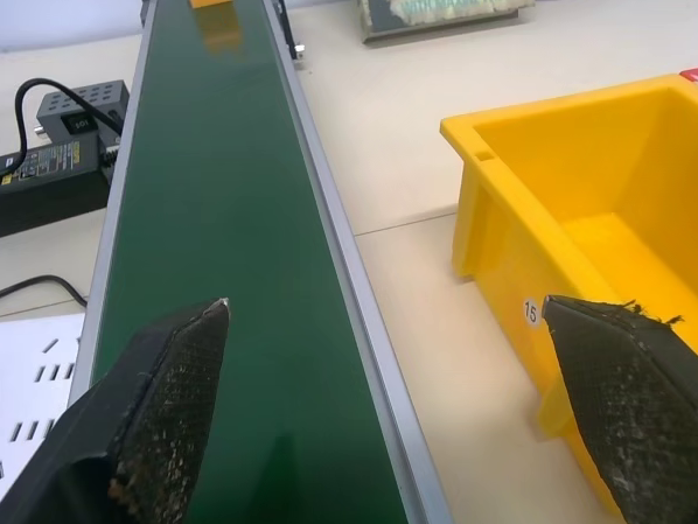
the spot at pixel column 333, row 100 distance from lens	39 cm.
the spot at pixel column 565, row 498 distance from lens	16 cm.
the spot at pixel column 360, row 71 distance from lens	42 cm.
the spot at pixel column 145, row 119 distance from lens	25 cm.
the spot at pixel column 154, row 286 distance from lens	16 cm.
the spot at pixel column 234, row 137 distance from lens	23 cm.
